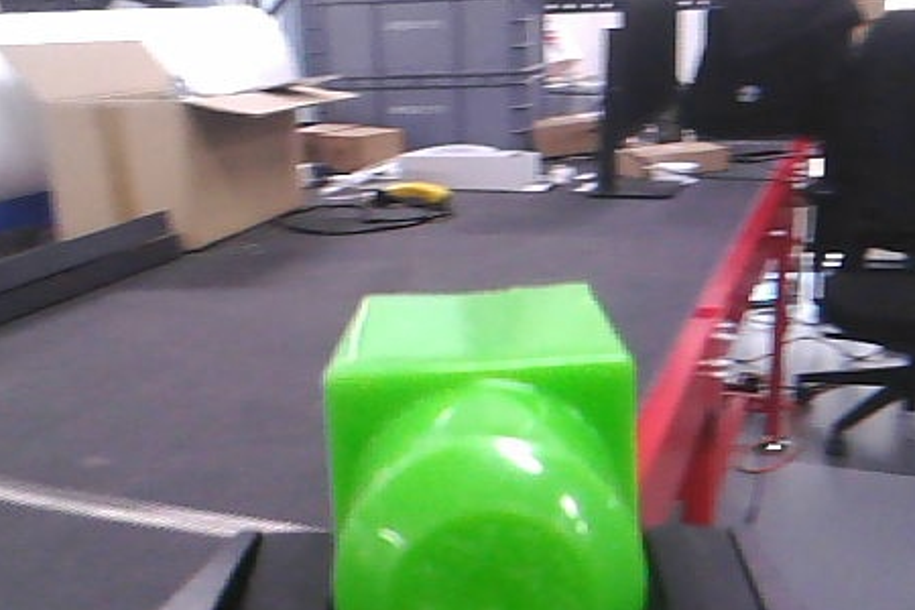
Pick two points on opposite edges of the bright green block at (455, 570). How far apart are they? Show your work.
Real size ≈ 2.9 cm
Edges: (336, 576), (643, 561)
Apparent size = √((643 - 336)² + (576 - 561)²) = 307 px
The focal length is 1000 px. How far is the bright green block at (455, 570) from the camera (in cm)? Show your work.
Depth = focal length × real size / apparent size = 1000 × 2.9 / 307 = 9.4 cm
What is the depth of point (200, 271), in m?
1.611
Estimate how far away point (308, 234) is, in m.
1.867
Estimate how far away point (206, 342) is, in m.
1.245
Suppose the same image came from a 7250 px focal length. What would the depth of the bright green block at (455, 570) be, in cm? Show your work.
Depth = focal length × real size / apparent size = 7250 × 2.9 / 307 = 68.5 cm
